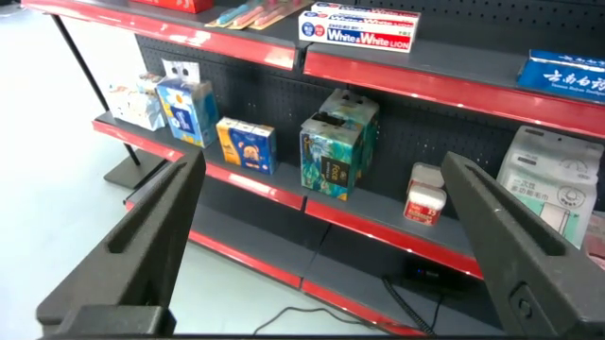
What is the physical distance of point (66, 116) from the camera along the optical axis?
73.33 inches

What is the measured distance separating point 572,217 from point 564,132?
0.193 meters

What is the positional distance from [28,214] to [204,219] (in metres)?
0.837

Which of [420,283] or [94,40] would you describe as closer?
[420,283]

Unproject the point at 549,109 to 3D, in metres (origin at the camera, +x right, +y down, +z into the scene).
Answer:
(0.348, -0.091, 0.431)

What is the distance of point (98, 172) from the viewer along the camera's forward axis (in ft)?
5.004

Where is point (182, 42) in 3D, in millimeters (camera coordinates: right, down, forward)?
(-241, -272, 641)

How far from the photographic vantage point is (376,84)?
51.5cm

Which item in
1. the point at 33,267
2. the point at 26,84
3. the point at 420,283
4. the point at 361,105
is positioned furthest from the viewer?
the point at 26,84

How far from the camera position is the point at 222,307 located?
1051 millimetres

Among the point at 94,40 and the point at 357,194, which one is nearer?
the point at 357,194

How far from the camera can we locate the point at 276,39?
56.5 centimetres

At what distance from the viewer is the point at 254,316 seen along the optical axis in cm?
103.0

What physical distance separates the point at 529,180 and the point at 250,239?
0.837 m

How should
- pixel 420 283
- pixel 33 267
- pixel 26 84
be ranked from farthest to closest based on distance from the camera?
pixel 26 84 > pixel 33 267 > pixel 420 283

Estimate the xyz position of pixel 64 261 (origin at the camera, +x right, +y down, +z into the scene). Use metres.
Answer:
(-0.903, 0.334, 1.193)

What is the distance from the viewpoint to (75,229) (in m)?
1.292

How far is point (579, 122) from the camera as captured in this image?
42.2cm

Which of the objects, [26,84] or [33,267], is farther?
[26,84]

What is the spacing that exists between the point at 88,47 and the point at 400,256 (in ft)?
7.990

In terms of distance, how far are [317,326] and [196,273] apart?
1.538 feet

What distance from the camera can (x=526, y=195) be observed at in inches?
26.70

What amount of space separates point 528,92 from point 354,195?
1.469 ft
